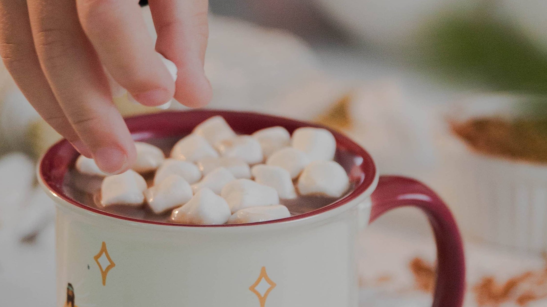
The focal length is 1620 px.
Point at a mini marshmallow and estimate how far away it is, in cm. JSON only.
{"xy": [259, 214], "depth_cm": 45.2}
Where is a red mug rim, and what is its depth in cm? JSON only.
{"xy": [183, 127], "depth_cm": 52.4}
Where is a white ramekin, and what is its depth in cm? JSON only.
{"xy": [536, 190], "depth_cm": 59.8}
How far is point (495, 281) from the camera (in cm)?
59.3
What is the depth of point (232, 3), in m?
0.89
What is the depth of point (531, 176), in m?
0.59
